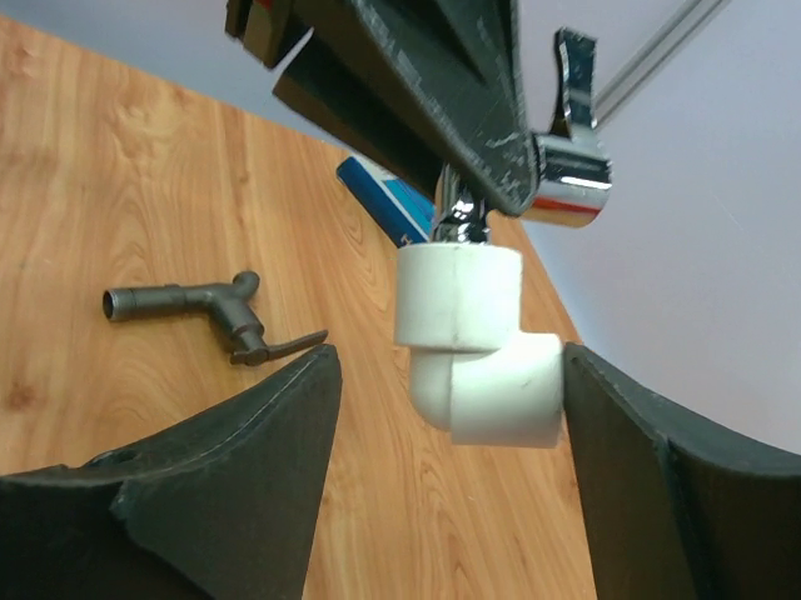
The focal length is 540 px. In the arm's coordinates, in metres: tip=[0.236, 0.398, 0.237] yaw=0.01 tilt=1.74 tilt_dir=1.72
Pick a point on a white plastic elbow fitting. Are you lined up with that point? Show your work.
White plastic elbow fitting: pixel (484, 365)
Going straight down, the gripper lands at: (429, 361)
Gap right in the image ≈ 0.010 m
Gap up in the image ≈ -0.005 m
Image right, in the arm's axes = (cos(yaw), sin(yaw)) = (cos(0.01), sin(0.01)) = (1.000, 0.010)
Image up, in the arm's axes = (-sin(yaw), cos(yaw)) = (-0.010, 1.000)
Move = gap right × image right + gap up × image up = 0.010 × (1.000, 0.010) + (-0.005) × (-0.010, 1.000) = (0.010, -0.005) m
Goal = tip + move = (0.236, 0.398) + (0.010, -0.005) = (0.246, 0.393) m
Distance to move = √(0.010² + (-0.005)²) = 0.011 m
Lined up (within 0.02 m)? 0.011 < 0.02, so yes
